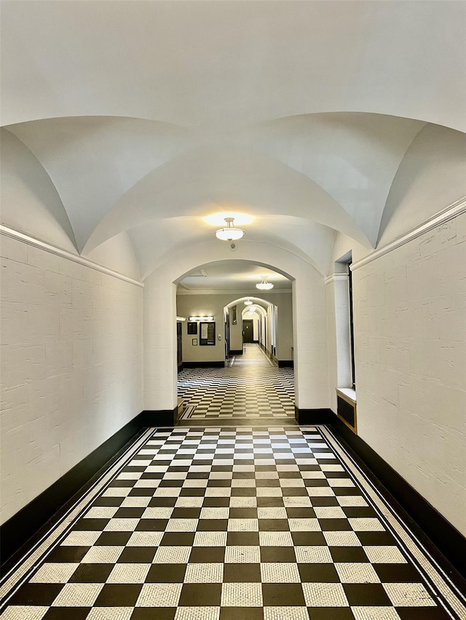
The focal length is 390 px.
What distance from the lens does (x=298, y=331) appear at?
7.11 m

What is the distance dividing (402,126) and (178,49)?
1881 mm

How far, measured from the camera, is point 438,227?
2.95 m

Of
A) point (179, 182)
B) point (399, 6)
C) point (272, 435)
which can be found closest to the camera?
point (399, 6)

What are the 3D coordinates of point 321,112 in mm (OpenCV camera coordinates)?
(614, -1375, 2674)

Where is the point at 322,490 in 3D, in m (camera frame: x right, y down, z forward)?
(0.98, 1.96, 4.18)

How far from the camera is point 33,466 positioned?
131 inches

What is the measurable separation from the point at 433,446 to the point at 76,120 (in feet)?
12.3

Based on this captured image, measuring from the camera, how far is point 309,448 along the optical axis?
18.6 ft

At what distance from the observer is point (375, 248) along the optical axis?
437 centimetres

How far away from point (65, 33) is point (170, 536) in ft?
11.8

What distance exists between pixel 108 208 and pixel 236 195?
149cm

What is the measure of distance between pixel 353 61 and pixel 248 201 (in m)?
2.63

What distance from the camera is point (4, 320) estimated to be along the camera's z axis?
9.75 ft

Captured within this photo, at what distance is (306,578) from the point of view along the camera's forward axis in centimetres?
267

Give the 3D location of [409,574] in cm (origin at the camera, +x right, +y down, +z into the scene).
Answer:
(123, 185, 268)

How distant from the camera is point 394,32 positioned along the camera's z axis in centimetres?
197

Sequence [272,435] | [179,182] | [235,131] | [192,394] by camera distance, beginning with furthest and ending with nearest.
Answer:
[192,394]
[272,435]
[179,182]
[235,131]

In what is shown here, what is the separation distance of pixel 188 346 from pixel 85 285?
41.9ft

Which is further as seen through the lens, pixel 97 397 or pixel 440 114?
pixel 97 397

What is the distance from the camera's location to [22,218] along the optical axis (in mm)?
3254

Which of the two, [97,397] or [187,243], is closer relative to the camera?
[97,397]

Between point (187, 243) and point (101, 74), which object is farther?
point (187, 243)
